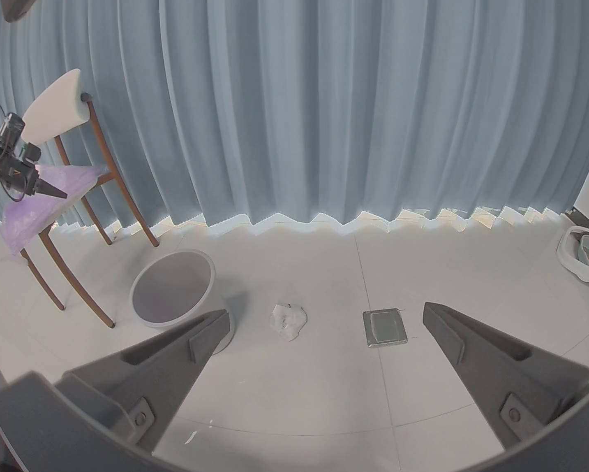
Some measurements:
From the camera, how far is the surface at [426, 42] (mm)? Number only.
409

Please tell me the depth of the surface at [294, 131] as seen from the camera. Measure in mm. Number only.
669

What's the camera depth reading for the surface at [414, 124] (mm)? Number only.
593

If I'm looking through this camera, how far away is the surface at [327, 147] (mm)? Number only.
738

